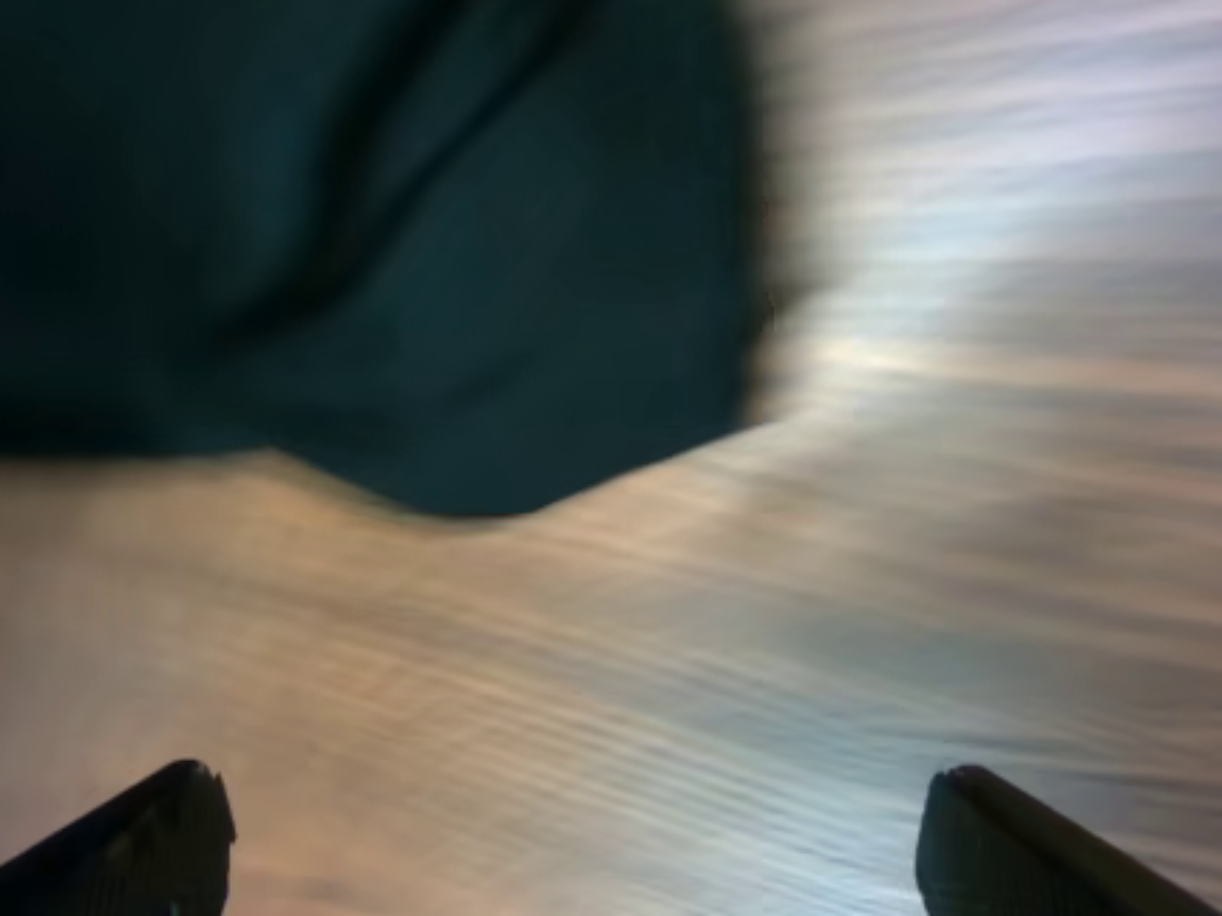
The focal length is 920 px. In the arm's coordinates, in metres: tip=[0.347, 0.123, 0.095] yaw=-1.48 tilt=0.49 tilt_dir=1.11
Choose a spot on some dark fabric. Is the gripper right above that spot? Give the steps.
Dark fabric: pixel (111, 211)
Where the gripper would land: (788, 564)
Error right in the image ≈ -0.195 m
Error up in the image ≈ 0.078 m
Image right, in the arm's axes = (cos(yaw), sin(yaw)) = (cos(-1.48), sin(-1.48)) = (0.091, -0.996)
Image up, in the arm's axes = (-sin(yaw), cos(yaw)) = (0.996, 0.091)
Move = error right * image right + error up * image up = -0.195 * (0.091, -0.996) + 0.078 * (0.996, 0.091) = (0.060, 0.201) m
Target = tip + move = (0.347, 0.123) + (0.060, 0.201) = (0.407, 0.324) m
Distance to move = sqrt(0.060^2 + 0.201^2) = 0.210 m
Lined up (within 0.02 m)? 0.210 >= 0.02, so no
